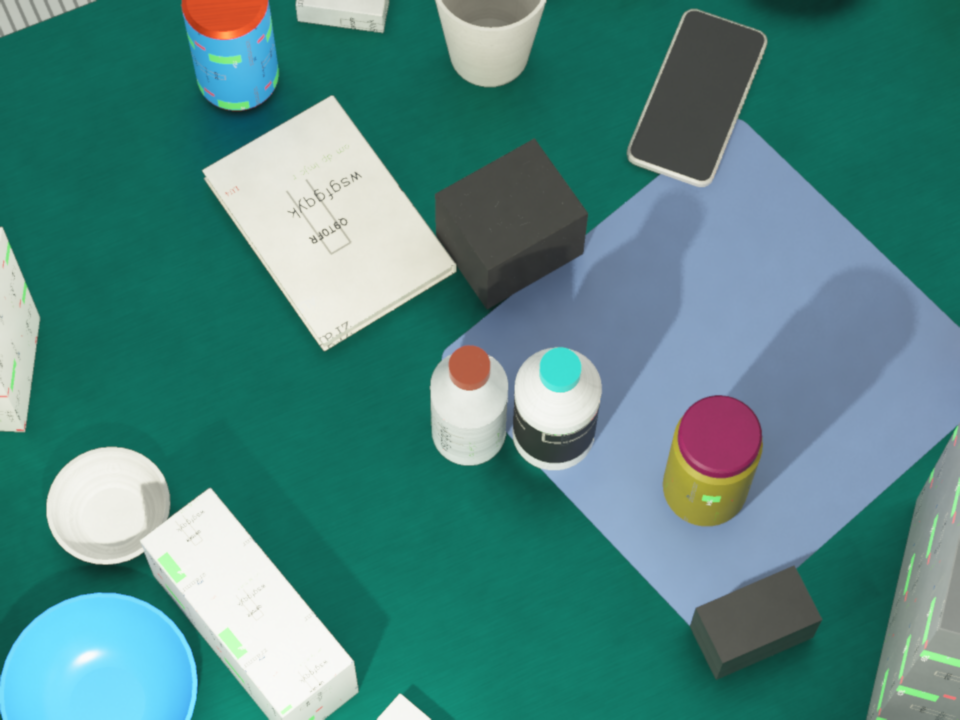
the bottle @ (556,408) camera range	6 feet
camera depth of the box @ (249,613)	5 feet
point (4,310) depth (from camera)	6 feet
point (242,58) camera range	6 feet
